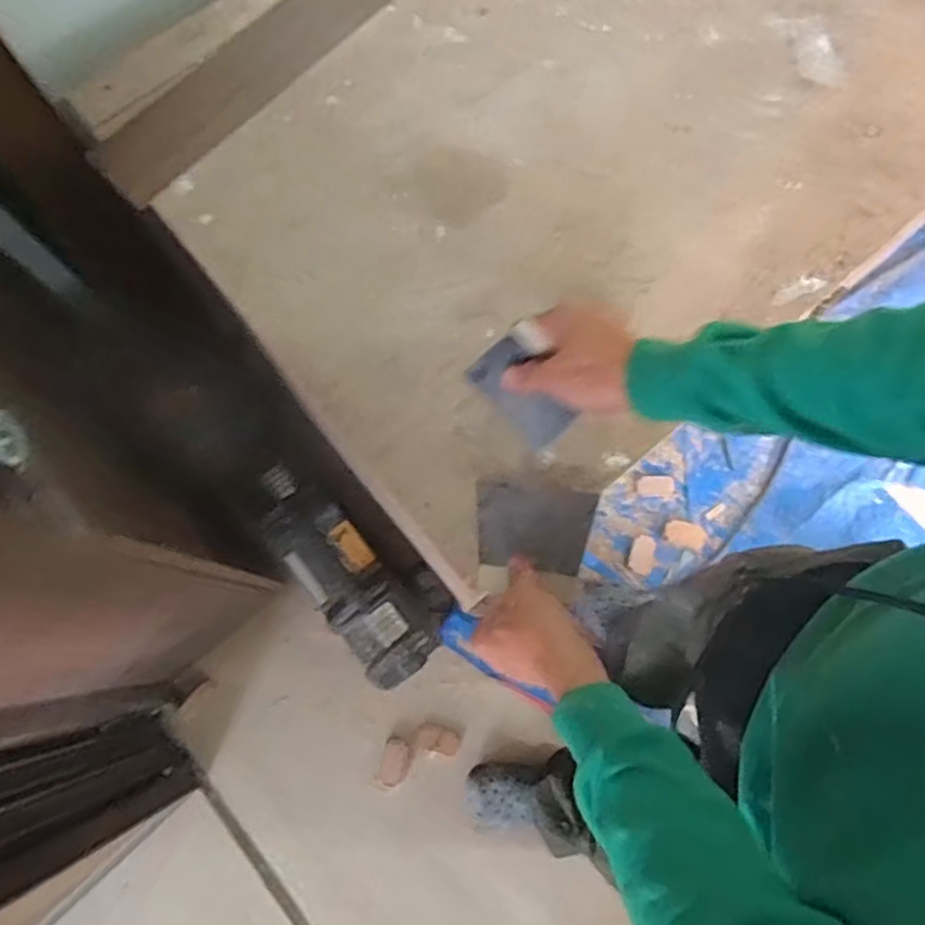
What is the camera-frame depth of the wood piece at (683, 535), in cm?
134.0
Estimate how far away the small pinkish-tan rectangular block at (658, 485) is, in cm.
136.8
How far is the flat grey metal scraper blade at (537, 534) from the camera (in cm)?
60.5
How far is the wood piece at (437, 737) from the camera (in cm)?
125.6
